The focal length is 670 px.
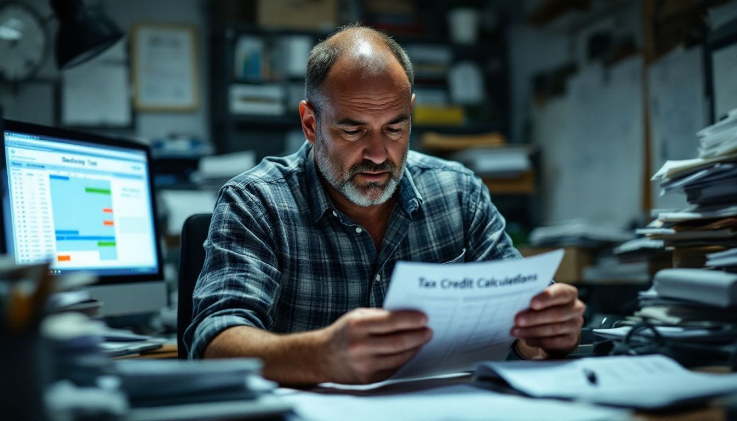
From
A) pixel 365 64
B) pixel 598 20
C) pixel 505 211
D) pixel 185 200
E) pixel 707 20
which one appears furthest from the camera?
pixel 505 211

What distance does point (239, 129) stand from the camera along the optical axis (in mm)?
3279

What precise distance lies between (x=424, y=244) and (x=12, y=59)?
8.28 feet

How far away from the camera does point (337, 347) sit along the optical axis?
0.77 meters

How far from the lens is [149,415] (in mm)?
559

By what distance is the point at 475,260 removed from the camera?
138cm

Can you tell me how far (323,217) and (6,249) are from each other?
552 millimetres

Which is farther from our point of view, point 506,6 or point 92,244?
point 506,6

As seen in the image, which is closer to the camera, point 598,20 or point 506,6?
point 598,20

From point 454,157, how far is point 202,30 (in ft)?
4.84

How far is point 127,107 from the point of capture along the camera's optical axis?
3311 millimetres

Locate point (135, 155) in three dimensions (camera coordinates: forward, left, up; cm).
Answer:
(151, 53, 12)

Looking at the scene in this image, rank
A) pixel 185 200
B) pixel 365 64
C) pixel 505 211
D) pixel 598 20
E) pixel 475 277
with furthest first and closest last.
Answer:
1. pixel 505 211
2. pixel 598 20
3. pixel 185 200
4. pixel 365 64
5. pixel 475 277

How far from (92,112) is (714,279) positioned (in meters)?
3.05

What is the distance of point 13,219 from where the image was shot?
3.77ft

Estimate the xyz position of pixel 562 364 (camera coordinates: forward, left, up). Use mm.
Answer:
(821, -238, -190)

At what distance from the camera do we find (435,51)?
3.53 m

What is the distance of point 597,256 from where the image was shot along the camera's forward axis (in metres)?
2.53

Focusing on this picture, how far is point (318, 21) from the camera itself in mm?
3387

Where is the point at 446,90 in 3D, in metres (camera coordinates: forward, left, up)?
(3.59, -0.42, 0.64)

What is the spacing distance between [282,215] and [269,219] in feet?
0.10

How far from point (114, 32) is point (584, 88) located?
207cm

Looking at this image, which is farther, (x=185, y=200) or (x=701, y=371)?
(x=185, y=200)
